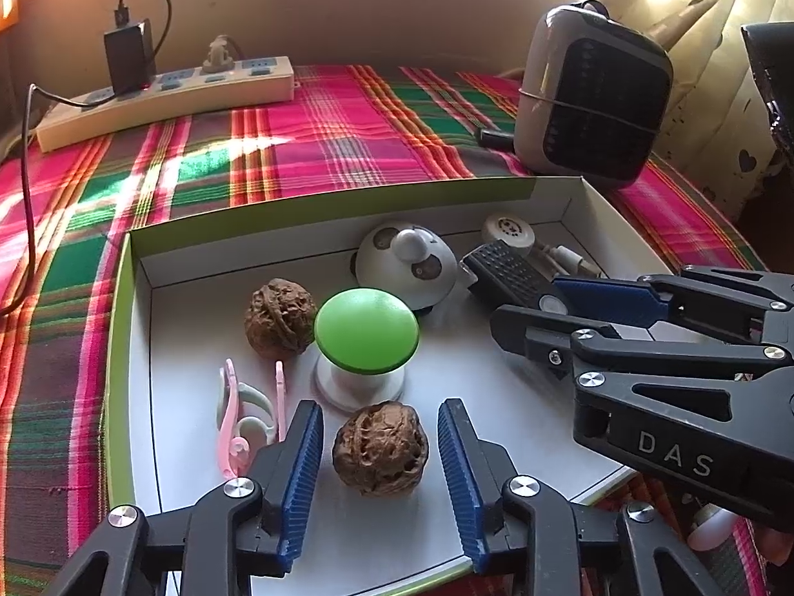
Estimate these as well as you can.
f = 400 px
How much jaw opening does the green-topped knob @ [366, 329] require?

0.033 meters

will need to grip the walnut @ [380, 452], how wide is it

0.028 meters

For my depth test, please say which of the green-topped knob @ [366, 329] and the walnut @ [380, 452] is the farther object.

The green-topped knob

